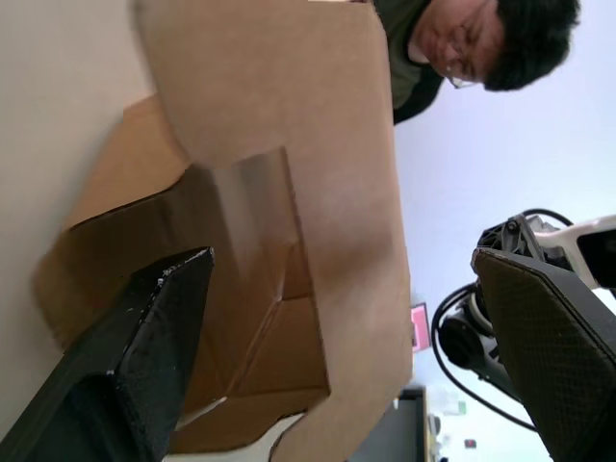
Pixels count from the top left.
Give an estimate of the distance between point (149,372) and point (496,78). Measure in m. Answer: 0.876 m.
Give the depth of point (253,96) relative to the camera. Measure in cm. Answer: 7.1 cm.
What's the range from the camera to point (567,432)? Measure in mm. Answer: 65 mm.
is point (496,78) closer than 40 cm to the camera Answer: No.
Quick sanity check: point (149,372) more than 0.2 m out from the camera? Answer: No.
